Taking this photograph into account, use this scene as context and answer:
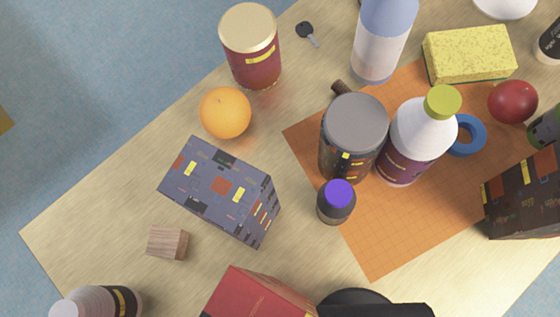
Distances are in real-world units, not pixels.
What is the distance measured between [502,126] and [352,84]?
0.695 ft

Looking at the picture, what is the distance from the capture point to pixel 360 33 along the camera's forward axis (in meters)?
0.500

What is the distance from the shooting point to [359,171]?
1.542 feet

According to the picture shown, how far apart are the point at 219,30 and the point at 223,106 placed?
94 mm

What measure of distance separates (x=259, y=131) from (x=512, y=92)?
333mm

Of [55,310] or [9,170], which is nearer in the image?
[55,310]

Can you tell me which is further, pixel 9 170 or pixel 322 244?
pixel 9 170

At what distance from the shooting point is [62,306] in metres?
0.397

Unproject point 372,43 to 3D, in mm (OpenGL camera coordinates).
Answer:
(112, 140, -493)

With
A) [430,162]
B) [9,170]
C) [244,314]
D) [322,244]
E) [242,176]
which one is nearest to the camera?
[244,314]

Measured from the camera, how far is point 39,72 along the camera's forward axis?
5.056ft

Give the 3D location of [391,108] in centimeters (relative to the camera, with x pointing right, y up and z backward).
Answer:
(15.8, 7.1, -57.5)

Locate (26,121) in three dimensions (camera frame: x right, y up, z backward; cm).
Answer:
(-92.5, 13.6, -148.2)

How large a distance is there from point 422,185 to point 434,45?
0.643 feet

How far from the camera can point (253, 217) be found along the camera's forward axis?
407mm

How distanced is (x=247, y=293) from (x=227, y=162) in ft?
0.602

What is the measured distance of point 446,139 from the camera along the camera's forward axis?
39.7 centimetres

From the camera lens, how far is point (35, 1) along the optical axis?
164.3cm

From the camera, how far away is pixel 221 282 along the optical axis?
8.92 inches

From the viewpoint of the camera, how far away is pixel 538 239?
50.6 cm

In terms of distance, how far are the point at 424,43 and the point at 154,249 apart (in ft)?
1.520

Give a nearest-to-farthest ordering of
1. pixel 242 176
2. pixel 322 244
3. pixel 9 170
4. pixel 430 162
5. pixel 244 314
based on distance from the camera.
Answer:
1. pixel 244 314
2. pixel 242 176
3. pixel 430 162
4. pixel 322 244
5. pixel 9 170
